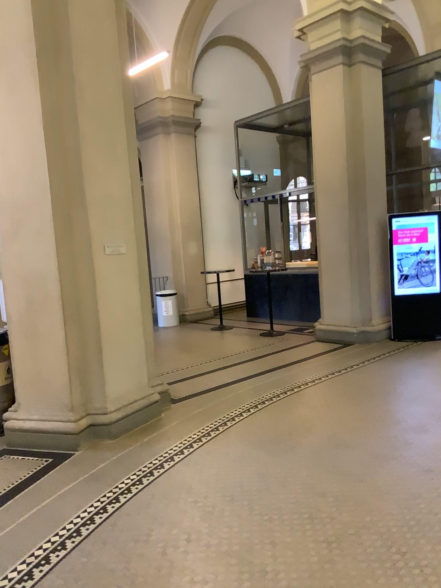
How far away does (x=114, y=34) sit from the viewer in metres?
4.28

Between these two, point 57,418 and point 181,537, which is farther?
point 57,418

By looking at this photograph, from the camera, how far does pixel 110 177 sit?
166 inches

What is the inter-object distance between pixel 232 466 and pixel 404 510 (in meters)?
1.16

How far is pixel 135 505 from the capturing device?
2.97 m

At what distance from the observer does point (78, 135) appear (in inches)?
156

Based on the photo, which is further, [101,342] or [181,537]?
[101,342]

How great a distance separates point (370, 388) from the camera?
4.84 metres

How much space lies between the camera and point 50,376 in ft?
13.1

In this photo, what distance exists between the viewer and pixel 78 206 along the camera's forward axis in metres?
3.97

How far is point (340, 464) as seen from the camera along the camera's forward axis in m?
3.32

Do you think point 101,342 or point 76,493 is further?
point 101,342

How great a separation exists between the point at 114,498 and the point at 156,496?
0.86ft

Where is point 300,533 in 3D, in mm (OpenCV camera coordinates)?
(429, 1292, 2574)

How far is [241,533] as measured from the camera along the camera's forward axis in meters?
2.62

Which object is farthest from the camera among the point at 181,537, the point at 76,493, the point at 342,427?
the point at 342,427

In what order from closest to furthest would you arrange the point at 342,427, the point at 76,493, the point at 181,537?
the point at 181,537
the point at 76,493
the point at 342,427

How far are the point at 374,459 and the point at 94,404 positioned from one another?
2.28m

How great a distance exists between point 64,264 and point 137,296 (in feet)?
2.61

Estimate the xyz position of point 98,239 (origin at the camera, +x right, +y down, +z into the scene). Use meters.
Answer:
(-1.02, -0.41, 4.11)

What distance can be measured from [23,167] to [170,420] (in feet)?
8.13

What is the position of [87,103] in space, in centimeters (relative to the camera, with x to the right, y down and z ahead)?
(-109, -152, 403)

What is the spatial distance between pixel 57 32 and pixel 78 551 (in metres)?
3.64
